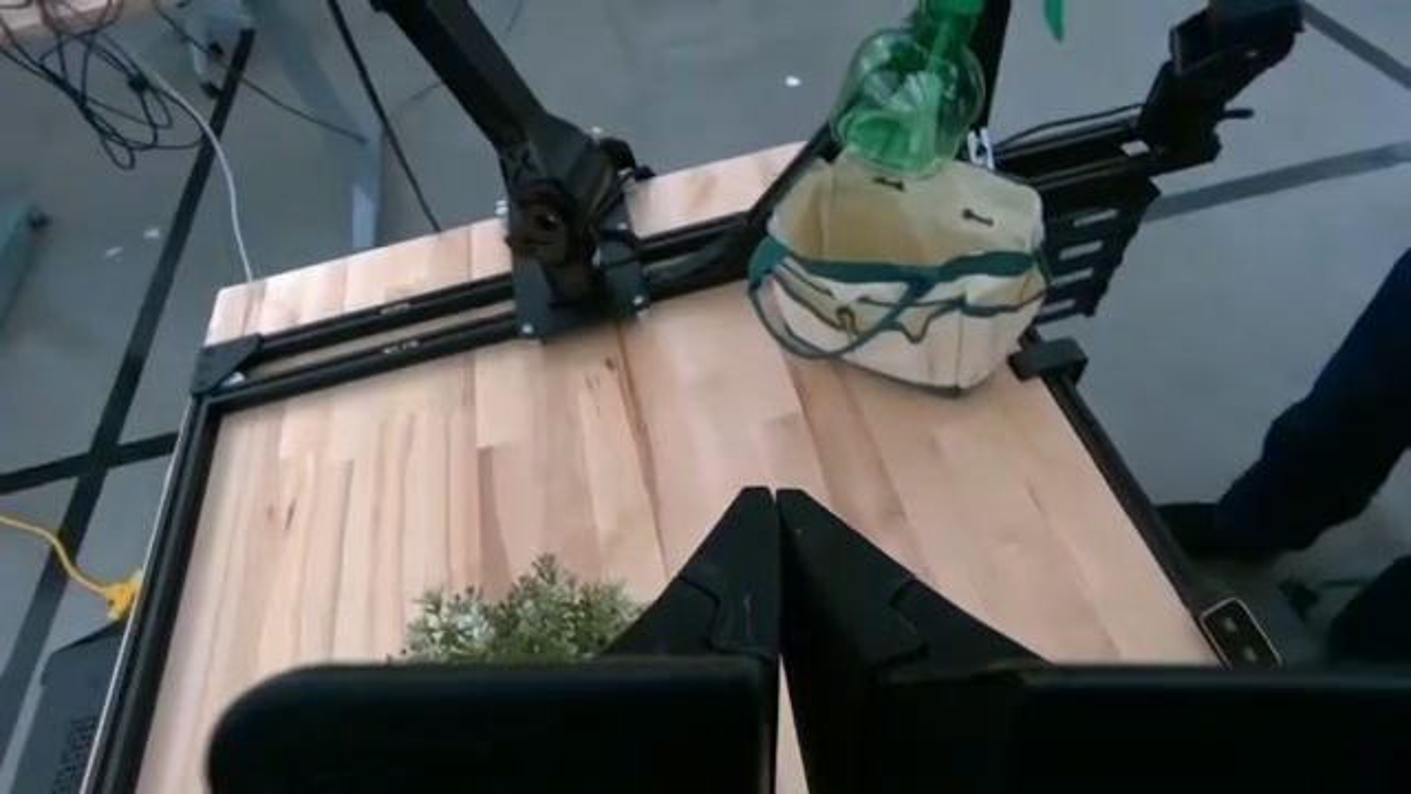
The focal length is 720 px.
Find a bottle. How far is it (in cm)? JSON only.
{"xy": [909, 106], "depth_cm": 43.3}
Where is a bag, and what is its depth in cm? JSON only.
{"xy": [898, 261], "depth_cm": 51.3}
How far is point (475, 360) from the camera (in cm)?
67.7
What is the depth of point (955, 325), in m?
0.516
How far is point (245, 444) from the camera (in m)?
0.654
